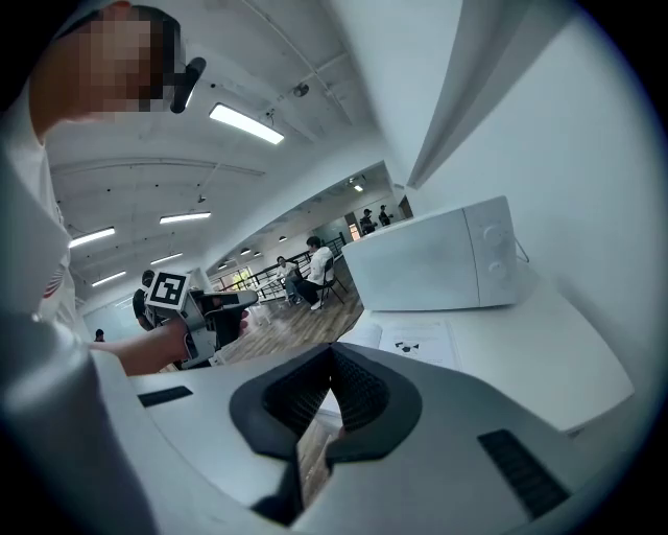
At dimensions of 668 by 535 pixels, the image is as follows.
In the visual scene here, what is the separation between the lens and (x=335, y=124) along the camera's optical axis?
2.553m

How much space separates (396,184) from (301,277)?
279.5cm

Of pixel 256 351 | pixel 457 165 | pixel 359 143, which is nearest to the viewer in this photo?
pixel 457 165

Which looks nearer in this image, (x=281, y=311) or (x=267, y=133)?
(x=267, y=133)

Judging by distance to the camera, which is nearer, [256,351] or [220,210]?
[256,351]

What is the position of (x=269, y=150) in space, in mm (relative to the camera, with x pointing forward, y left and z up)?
(2843, 1306, 2479)

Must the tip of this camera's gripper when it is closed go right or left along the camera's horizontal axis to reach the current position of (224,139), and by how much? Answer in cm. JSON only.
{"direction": "left", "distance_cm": 179.8}

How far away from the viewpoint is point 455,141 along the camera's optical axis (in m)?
0.674

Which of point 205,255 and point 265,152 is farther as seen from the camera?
point 205,255

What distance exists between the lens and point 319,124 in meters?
2.437

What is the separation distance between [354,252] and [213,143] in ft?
10.622

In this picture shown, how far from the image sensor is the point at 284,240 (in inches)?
193.55

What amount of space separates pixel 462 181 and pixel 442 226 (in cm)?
99.9

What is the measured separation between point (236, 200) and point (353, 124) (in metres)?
3.637

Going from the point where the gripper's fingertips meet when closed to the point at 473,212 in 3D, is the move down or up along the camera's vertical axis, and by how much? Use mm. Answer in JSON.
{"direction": "up", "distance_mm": 162}

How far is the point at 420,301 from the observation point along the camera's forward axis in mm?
406

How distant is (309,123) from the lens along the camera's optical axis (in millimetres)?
2325

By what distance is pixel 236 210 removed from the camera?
414.3cm

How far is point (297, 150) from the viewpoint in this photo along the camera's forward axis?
301.6cm

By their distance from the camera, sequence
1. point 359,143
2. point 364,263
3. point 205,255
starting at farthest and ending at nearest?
point 205,255 → point 359,143 → point 364,263

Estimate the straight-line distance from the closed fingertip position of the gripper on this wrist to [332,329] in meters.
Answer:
2.002

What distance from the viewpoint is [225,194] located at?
12.396 feet

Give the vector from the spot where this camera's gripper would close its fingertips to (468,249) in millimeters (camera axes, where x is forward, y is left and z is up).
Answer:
(174, -309, 89)

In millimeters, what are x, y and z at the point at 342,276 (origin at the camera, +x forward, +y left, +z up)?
(4130, -330, -282)

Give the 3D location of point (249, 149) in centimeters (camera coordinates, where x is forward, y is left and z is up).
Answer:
(254.4, 161.2, 232.6)

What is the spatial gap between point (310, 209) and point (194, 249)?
15.354 feet

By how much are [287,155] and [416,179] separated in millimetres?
2818
